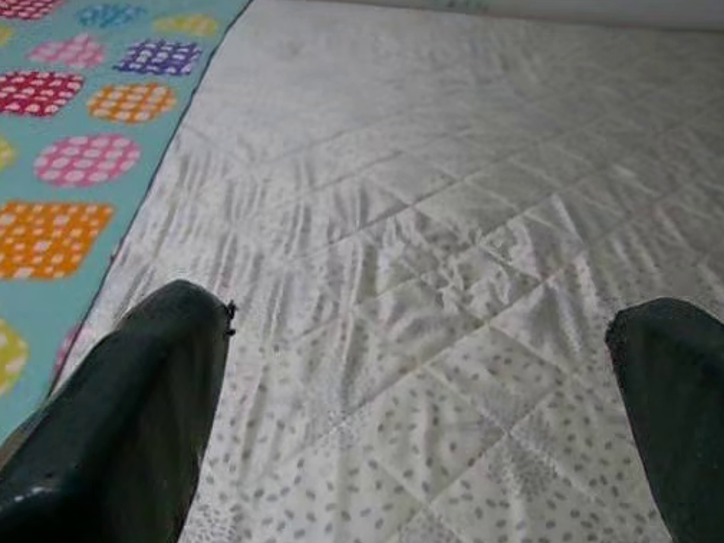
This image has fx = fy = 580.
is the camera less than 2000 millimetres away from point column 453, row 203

yes

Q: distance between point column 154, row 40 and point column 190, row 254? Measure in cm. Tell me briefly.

Measured point to point, point column 154, row 40 and point column 190, row 254 are 60.0 centimetres apart.

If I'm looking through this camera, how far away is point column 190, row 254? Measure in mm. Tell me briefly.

From where the picture was taken, point column 190, row 254 is about 628 millimetres away.

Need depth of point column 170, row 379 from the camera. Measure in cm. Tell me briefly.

The range from the camera to point column 170, row 379 is 7.2 centimetres.

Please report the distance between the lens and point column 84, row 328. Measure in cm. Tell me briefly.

Point column 84, row 328 appears at a camera distance of 54.3 centimetres.

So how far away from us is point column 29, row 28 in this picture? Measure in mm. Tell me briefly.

From where the picture was taken, point column 29, row 28 is about 1046 millimetres away.

